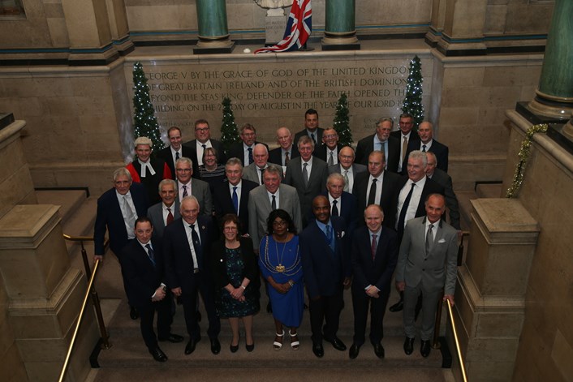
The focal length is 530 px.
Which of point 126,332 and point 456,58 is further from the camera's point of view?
point 456,58

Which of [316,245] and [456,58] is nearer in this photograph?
[316,245]

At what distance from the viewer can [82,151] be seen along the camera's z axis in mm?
10422

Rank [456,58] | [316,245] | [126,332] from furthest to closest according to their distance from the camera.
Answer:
[456,58], [126,332], [316,245]

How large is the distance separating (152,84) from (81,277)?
212 inches

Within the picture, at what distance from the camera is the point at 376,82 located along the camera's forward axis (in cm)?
1073

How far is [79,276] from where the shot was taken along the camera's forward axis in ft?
21.3

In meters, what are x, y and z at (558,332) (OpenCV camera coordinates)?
(2.62, 1.37, 5.10)

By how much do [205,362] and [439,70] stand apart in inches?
274

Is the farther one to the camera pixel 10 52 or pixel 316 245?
pixel 10 52

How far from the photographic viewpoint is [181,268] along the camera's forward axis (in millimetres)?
5844

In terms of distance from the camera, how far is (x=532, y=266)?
18.3 ft

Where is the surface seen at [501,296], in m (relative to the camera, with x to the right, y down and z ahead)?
(2.34, 1.15, 5.78)

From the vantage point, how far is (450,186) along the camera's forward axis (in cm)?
643

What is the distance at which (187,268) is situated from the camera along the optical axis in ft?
19.2

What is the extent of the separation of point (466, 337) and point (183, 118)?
24.0 feet

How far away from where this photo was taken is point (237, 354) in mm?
6430

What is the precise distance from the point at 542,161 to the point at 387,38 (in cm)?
682

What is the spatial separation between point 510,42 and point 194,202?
24.3 ft

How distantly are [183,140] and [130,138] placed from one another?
1.07m

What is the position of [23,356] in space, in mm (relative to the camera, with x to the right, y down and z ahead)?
(-3071, 1930, 6176)

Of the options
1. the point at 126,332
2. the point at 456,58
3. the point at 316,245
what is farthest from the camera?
the point at 456,58

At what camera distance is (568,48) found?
5.94 meters
